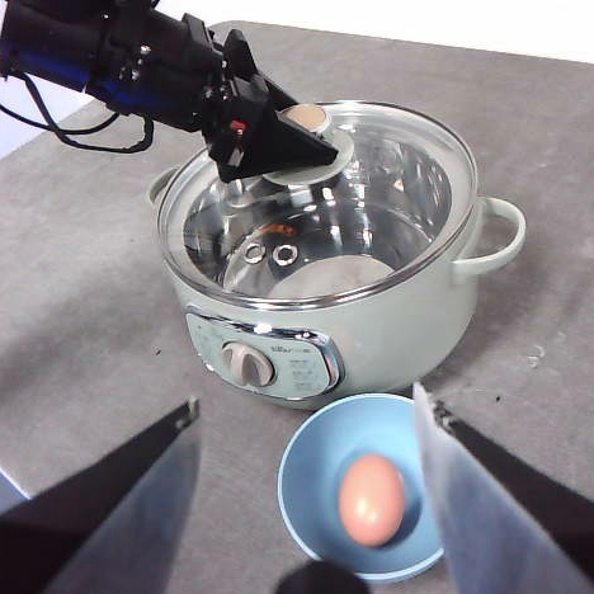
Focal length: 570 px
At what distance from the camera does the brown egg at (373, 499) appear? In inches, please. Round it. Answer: 14 inches
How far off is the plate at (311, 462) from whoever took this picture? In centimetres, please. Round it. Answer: 39 centimetres
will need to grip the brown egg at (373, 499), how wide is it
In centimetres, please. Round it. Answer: 4 centimetres
